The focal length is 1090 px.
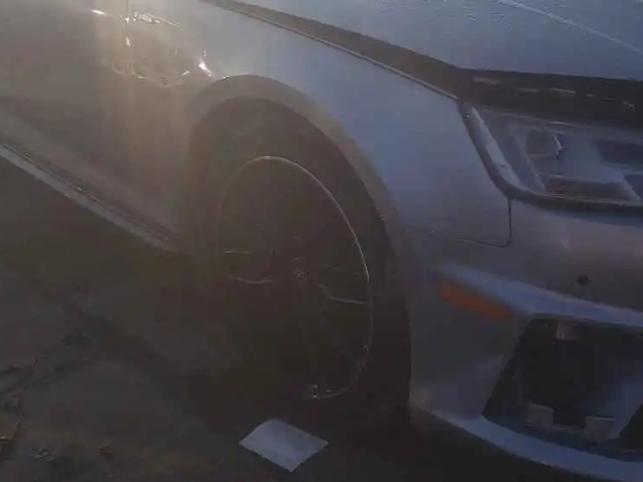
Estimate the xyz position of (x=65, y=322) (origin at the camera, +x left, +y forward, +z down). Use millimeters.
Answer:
(741, 3288, 233)

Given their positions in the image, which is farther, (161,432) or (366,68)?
(161,432)

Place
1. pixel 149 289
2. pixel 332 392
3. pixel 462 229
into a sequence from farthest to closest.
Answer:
pixel 149 289 > pixel 332 392 > pixel 462 229

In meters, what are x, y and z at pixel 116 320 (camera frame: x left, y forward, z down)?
(0.59, 3.28, 0.23)

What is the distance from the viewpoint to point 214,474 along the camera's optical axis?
2530mm

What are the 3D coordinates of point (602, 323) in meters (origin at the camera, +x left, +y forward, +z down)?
(-0.49, 1.90, 0.14)

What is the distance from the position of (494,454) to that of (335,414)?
0.51 meters

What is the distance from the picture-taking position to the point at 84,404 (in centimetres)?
287

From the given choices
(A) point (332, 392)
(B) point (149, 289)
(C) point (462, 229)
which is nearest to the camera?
(C) point (462, 229)

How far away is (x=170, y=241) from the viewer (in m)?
2.91

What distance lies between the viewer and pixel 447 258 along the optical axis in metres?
2.02

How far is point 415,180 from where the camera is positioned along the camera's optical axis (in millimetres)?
2029

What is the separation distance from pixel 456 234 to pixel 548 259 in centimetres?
18

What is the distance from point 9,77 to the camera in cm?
347

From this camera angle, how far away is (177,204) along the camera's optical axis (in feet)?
9.12

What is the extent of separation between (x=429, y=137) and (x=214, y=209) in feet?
2.48

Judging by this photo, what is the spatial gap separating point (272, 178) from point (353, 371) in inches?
17.8

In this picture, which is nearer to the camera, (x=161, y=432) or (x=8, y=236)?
(x=161, y=432)

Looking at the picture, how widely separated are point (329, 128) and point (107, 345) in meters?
1.26

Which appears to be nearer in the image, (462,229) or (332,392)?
(462,229)

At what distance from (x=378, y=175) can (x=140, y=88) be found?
91cm

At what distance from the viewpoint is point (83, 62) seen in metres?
2.98

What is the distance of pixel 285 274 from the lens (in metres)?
2.48
